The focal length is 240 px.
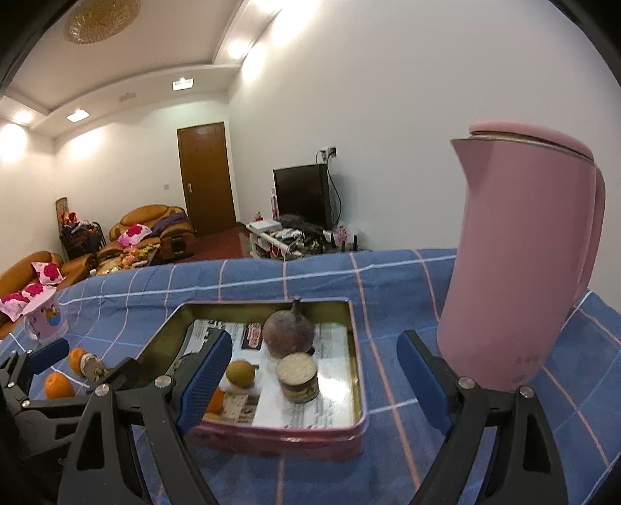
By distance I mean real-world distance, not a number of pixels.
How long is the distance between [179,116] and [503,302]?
4.785 metres

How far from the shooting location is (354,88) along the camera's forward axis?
3.688ft

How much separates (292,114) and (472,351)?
7.255 feet

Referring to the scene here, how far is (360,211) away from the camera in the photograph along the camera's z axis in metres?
1.446

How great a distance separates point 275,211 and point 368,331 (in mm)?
2246

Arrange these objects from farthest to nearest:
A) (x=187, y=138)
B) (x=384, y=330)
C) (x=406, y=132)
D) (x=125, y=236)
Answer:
(x=187, y=138)
(x=125, y=236)
(x=406, y=132)
(x=384, y=330)

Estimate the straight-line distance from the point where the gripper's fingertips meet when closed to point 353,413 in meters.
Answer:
0.092

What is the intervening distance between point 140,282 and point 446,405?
0.413 m

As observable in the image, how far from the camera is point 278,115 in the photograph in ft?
6.646

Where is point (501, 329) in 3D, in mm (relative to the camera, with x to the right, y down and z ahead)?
(147, 48, 139)

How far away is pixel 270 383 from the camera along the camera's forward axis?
20.2cm

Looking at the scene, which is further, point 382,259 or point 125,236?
point 125,236

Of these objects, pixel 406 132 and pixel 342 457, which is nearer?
pixel 342 457

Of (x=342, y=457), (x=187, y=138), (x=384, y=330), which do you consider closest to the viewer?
(x=342, y=457)

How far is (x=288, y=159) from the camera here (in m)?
2.094

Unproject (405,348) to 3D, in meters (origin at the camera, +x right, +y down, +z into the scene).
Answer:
(0.043, 0.038, 0.102)

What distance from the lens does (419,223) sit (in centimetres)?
108.8

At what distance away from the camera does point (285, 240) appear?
175.4 cm

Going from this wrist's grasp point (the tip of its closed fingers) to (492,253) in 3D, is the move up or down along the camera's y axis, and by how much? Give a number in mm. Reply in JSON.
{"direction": "up", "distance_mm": 47}

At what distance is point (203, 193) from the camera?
384.4 centimetres

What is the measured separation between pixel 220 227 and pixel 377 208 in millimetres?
3609

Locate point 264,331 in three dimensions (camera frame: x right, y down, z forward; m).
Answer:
(-0.046, 0.062, 0.221)

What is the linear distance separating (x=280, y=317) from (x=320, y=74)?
1.834 metres

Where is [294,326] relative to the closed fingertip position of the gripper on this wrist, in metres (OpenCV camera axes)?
(-0.018, 0.018, 0.087)

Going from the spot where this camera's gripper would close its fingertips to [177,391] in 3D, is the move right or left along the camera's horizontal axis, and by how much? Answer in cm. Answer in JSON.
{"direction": "left", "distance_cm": 4.9}

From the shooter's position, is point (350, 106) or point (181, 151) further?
point (181, 151)

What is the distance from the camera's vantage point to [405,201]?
1.124 m
